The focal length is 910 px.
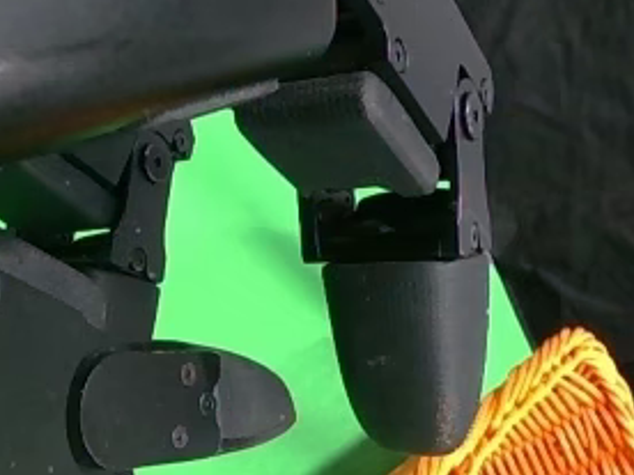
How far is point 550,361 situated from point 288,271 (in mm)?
115

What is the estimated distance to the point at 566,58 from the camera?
75.9 centimetres

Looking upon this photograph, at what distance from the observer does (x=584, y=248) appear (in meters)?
0.779

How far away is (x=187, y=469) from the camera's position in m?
0.308

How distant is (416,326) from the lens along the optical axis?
13.4 centimetres

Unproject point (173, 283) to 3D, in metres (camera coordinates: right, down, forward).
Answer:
(-0.052, 0.017, 0.331)

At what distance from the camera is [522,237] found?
0.800m

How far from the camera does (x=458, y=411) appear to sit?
0.451ft

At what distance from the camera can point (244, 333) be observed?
0.350 meters

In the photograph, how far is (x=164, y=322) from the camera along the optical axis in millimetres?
320

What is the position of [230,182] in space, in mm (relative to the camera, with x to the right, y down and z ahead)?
(-34, -22, 370)

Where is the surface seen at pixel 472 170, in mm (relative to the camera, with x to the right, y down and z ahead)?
(24, -10, 141)

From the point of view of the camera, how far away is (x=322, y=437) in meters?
0.368

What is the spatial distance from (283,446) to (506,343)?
20.2cm

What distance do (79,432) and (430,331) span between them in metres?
0.057
